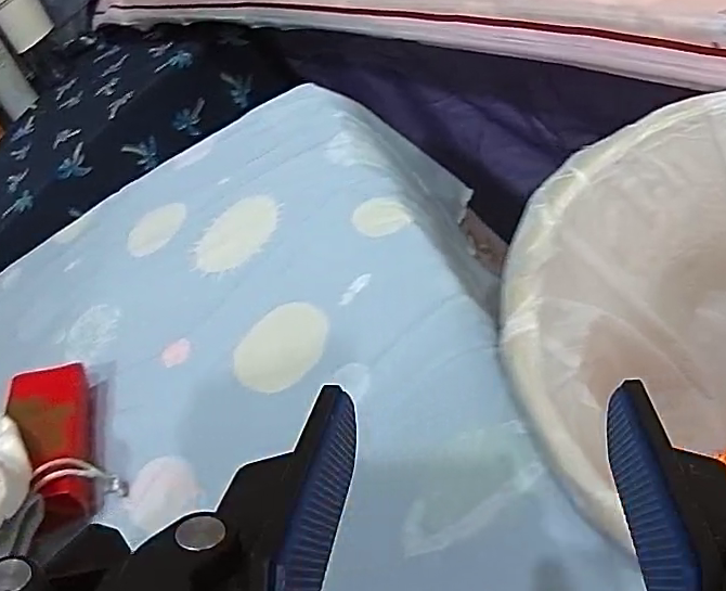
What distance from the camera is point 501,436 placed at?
25.3cm

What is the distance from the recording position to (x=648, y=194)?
1.055 ft

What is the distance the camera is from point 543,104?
66.1 centimetres

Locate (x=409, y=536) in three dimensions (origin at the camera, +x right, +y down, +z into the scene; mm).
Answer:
(15, 91, 243)

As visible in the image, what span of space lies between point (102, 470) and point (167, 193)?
0.237 meters

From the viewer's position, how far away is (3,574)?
75 mm

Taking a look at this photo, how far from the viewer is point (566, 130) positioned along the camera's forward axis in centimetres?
65.9

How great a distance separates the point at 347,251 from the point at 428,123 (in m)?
0.502

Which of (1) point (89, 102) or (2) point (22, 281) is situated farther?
(1) point (89, 102)

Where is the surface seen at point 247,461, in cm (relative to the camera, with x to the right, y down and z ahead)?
(-5.4, 7.6, 30.0)

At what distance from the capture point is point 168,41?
34.15 inches

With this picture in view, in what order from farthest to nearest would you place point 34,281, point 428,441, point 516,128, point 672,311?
point 516,128 → point 34,281 → point 672,311 → point 428,441

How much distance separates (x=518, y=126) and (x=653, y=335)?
403 millimetres

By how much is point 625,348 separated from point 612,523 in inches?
6.52

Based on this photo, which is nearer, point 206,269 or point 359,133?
point 206,269

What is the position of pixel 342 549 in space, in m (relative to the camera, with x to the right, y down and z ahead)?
(-0.010, 0.099, 0.252)

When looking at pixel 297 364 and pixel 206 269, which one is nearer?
pixel 297 364

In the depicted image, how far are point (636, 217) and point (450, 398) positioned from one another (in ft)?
0.470

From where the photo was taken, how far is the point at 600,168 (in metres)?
0.302

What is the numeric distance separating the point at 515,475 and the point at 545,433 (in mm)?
23

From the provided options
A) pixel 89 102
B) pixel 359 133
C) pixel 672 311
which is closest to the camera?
pixel 672 311

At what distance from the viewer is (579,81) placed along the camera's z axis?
1.967 ft

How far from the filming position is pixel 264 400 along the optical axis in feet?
1.045
